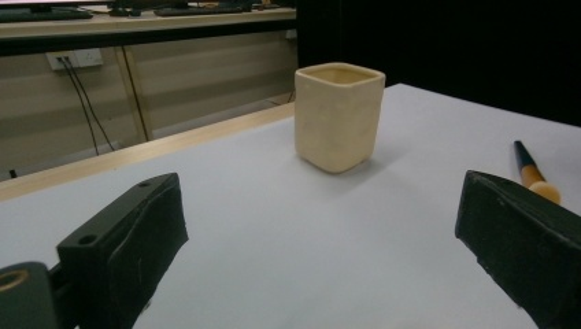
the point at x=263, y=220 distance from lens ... 1 ft
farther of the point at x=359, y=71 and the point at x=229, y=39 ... the point at x=229, y=39
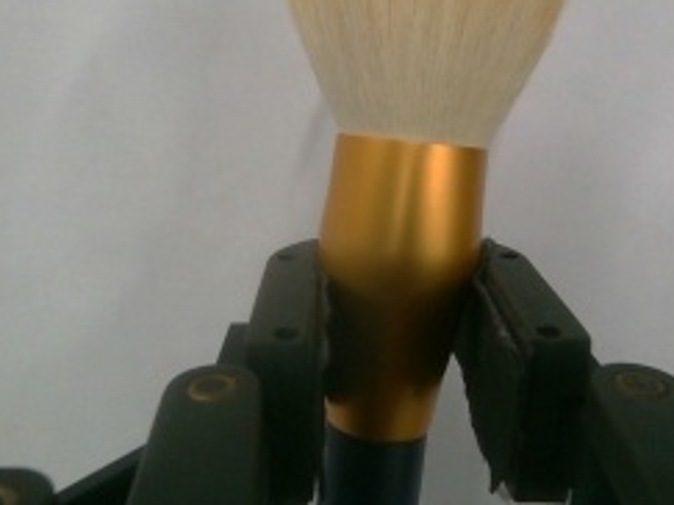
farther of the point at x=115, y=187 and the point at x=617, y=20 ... the point at x=617, y=20
